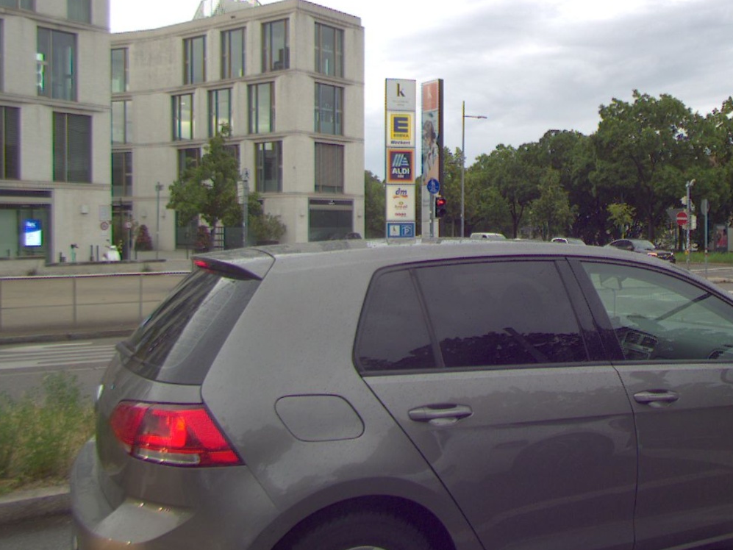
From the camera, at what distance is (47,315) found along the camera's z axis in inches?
590

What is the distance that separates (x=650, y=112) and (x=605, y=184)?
14.6 meters

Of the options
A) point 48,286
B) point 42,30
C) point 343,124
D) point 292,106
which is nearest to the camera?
point 48,286

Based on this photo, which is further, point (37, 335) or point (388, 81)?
point (388, 81)

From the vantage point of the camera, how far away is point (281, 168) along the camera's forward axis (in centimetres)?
5002

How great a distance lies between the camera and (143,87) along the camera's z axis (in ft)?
193

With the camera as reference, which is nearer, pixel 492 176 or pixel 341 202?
pixel 341 202

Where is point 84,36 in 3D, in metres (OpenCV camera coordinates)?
(-14.24, -11.85, 39.53)

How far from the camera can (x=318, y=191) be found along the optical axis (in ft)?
167

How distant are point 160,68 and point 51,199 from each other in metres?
21.8

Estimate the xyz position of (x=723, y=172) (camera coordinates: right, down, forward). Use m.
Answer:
(31.85, -8.68, 60.31)

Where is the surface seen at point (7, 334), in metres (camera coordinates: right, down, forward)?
(-5.64, 0.88, 12.85)

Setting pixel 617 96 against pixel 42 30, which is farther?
pixel 617 96

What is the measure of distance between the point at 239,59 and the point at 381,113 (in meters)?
17.9

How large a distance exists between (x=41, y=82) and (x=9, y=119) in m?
5.29

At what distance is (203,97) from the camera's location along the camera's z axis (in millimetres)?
54774

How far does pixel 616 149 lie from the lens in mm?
63400

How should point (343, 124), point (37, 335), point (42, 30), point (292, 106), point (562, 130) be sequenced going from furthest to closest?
point (562, 130) → point (343, 124) → point (292, 106) → point (42, 30) → point (37, 335)

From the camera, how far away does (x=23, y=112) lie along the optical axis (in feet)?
124

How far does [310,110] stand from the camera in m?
50.1

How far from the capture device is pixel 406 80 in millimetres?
39087

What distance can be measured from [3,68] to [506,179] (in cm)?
4455

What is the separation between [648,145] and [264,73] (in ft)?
99.4
